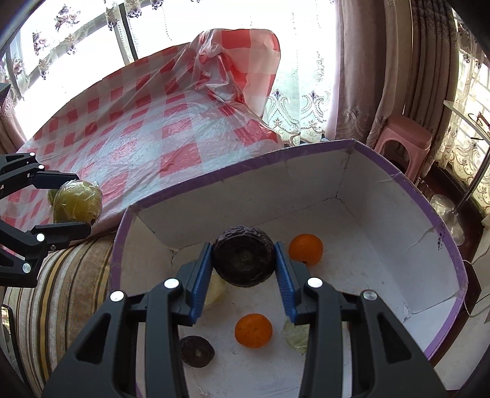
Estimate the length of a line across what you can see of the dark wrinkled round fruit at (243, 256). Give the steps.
Real size ~ 3.8 cm
Endpoints: (242, 287), (244, 226)
Apparent size = sqrt((244 - 242)**2 + (287 - 226)**2) = 61 px
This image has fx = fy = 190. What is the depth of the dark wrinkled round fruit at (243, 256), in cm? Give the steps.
Distance from the camera = focal length * real size / apparent size = 190 * 3.8 / 61 = 11.8 cm
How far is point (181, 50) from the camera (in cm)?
47.6
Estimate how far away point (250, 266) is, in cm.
10.7
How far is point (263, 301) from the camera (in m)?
0.210
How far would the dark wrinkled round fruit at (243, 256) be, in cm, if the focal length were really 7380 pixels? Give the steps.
Distance from the camera = focal length * real size / apparent size = 7380 * 3.8 / 61 = 459.7 cm
